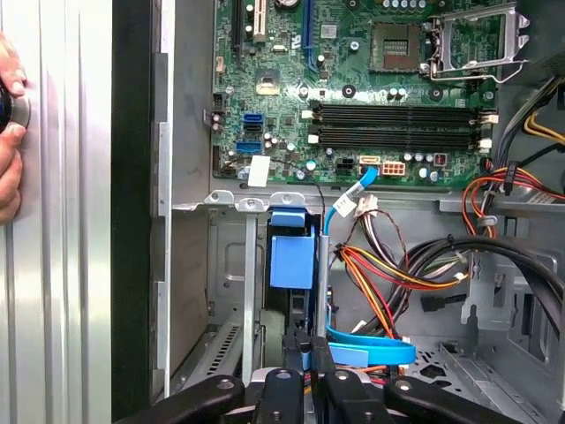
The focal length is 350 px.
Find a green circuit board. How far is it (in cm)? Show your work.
Location: (277, 61)
Edges: (213, 86), (494, 95)
Span in pixels = sqrt((494 - 213)**2 + (95 - 86)**2) = 281 px
Physical span ~ 24.3 cm
Distance = focal length * physical span / span in pixels = 350 * 24.3 / 281 = 30.3 cm
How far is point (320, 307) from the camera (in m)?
0.19
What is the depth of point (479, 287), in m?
0.27
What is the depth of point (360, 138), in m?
0.30
